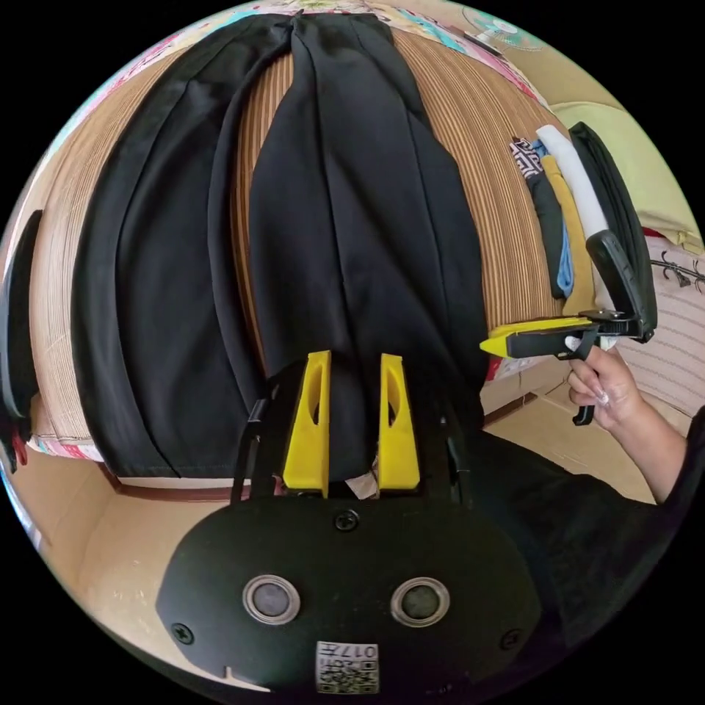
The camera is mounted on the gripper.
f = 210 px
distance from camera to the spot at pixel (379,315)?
0.143 meters, roughly.
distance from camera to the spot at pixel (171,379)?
0.114 meters, roughly.
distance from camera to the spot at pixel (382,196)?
0.123 meters, roughly.
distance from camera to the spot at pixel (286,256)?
0.117 meters, roughly.
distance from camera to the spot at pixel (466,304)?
0.159 meters, roughly.
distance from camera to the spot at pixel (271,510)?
0.046 meters, roughly.
